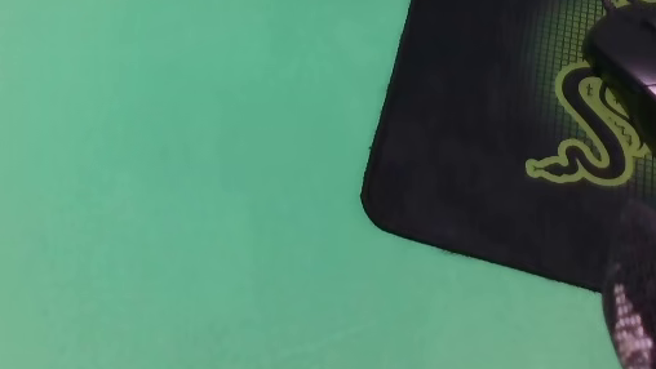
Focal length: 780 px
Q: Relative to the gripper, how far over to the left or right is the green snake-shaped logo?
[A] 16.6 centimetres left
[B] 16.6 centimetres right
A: B
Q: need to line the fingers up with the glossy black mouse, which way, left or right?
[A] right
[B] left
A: A
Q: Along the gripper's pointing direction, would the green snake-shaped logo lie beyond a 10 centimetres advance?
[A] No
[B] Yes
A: B
